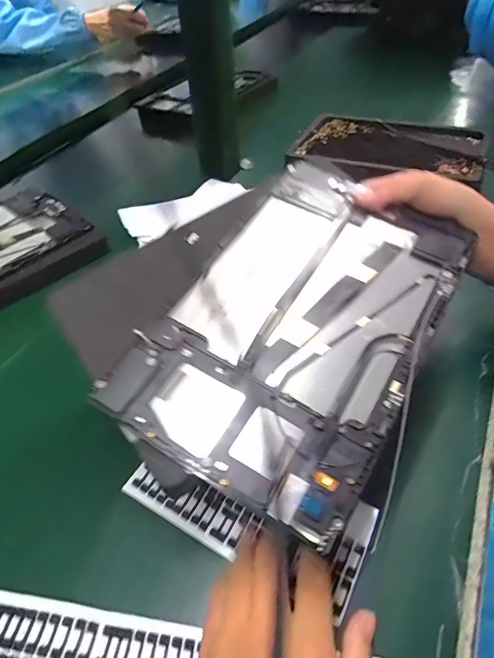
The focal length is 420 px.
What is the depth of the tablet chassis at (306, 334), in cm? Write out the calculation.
Opposite edges: (337, 162), (170, 496)
Physical size ~ 23.8 cm
Apparent size = sqrt((337 - 170)**2 + (496 - 162)**2) = 373 px
Depth = focal length * physical size / apparent size = 420 * 23.8 / 373 = 26.8 cm
